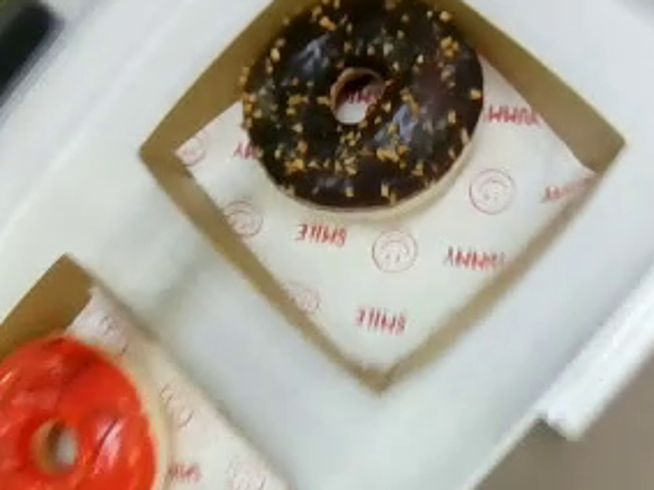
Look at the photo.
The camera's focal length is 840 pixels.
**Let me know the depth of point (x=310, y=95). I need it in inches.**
12.4 in

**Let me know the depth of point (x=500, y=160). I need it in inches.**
12.9 in

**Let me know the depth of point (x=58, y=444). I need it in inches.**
12.7 in

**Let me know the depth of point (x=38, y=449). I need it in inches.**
12.7 in

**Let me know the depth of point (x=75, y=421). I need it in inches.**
12.4 in

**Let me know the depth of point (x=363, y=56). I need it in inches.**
12.5 in

